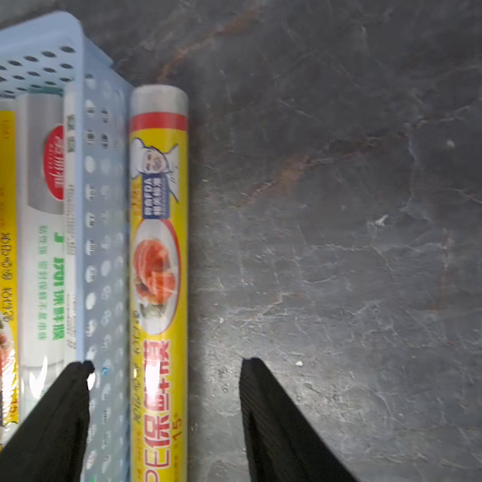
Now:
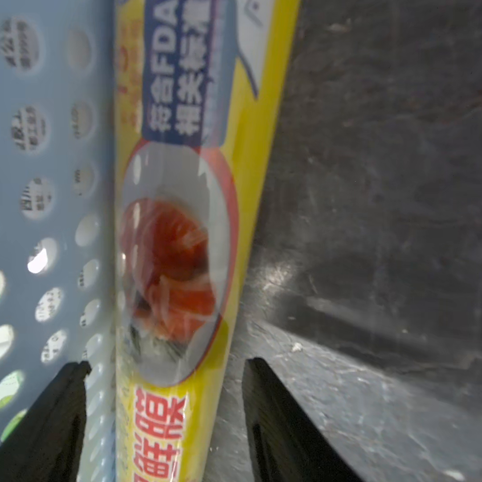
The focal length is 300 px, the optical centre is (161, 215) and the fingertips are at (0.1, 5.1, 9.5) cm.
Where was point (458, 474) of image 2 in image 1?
[300, 362]
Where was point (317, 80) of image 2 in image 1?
[202, 198]
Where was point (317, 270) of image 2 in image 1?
[220, 274]
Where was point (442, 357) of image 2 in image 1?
[273, 299]
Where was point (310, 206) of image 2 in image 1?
[210, 245]
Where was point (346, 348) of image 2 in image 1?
[240, 310]
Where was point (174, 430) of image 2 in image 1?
[164, 366]
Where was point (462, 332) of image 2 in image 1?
[274, 285]
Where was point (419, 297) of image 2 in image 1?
[257, 274]
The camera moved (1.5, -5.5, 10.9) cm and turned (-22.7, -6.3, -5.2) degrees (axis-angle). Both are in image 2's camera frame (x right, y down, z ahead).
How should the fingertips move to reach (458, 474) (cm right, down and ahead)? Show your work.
Match in image 1: (300, 362)
Lens distortion: small
Corrected for the turn = (300, 362) rotated by (22.7, 6.3, 5.2) degrees = (316, 249)
Disparity in y = 249 − 474 = -225 px
Pixels from centre = 249 − 215 = 34 px
Depth = (focal length × move down − pixels from centre × move ahead) ÷ disparity = (300 × (-5.5) − 34 × 10.9) ÷ (-225) = (-1650 − 370.6) ÷ (-225) = -2020.6 ÷ (-225) = 9.0 cm
Right of the camera ≈ 8.9 cm
Down from the camera ≈ 7.3 cm
Offset = (right, down, depth) − fingertips = (8.9, 7.3, 9.0) − (0.1, 5.1, 9.5) = (8.8, 2.2, -0.5) cm
Would closing now pinch that exact spot? no
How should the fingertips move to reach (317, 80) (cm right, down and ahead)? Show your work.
Match in image 1: (202, 198)
Lens distortion: small
Corrected for the turn = (202, 198) rotated by (22.7, 6.3, 5.2) degrees = (251, 73)
Disparity in x = 251 − 317 = -66 px
Pixels from centre = 251 − 161 = 90 px
Depth = (focal length × move right − pixels from centre × move ahead) ÷ disparity = (300 × 1.5 − 90 × 10.9) ÷ (-66) = (450 − 981) ÷ (-66) = -531 ÷ (-66) = 8.0 cm
Right of the camera ≈ 4.2 cm
Down from the camera ≈ -3.4 cm
Offset = (right, down, depth) − fingertips = (4.2, -3.4, 8.0) − (0.1, 5.1, 9.5) = (4.1, -8.5, -1.5) cm
Would closing now pinch that exact spot? no
